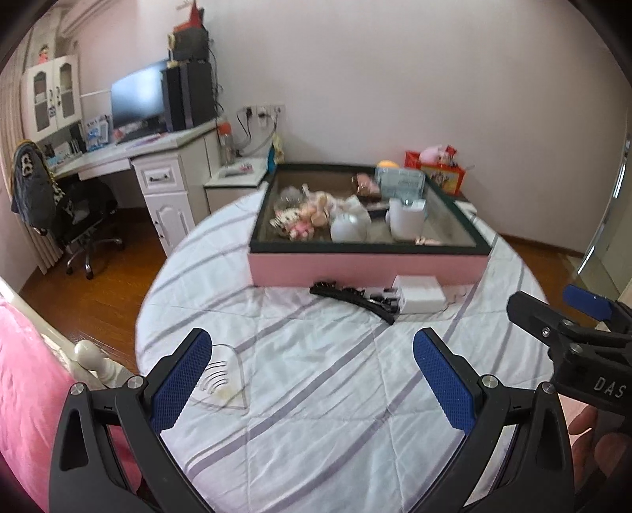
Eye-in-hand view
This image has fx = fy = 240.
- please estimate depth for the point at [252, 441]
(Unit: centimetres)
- 13.9 centimetres.
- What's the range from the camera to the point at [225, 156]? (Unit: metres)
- 1.281 metres.
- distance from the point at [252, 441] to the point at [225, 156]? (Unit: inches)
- 56.5 inches.
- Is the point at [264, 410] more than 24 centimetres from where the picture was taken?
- No.
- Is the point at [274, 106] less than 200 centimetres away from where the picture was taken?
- Yes.
